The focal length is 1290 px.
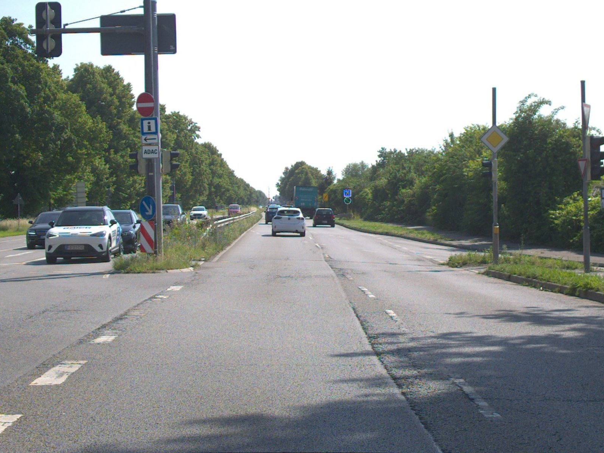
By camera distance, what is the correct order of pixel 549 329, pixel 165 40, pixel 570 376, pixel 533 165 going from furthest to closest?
pixel 533 165, pixel 165 40, pixel 549 329, pixel 570 376

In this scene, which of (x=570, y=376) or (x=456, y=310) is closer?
(x=570, y=376)

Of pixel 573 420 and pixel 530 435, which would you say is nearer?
pixel 530 435

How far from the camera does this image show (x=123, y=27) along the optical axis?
32.2m

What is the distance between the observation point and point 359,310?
1796 centimetres

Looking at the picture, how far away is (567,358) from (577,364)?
0.40 meters

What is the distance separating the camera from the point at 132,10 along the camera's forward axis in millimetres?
32103

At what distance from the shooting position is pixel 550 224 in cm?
5763

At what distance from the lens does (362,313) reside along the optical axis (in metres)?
17.6

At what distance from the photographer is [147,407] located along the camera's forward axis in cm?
951

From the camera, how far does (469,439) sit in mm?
8221

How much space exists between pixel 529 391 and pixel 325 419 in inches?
81.8

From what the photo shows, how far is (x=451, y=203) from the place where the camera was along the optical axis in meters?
78.7

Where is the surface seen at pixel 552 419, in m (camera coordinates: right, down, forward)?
(1.72, 1.32, 8.92)

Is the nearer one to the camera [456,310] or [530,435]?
[530,435]

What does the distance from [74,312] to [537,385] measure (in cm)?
920

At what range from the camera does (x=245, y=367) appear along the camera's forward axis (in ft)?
38.5

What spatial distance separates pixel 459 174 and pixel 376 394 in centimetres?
6323

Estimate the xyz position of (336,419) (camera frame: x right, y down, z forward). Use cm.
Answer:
(24, 134, 907)

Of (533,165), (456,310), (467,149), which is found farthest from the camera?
(467,149)

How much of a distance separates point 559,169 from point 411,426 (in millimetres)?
49958

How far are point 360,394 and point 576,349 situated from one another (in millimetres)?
3796

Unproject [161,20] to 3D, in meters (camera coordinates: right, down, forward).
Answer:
(-3.38, -4.92, 31.04)
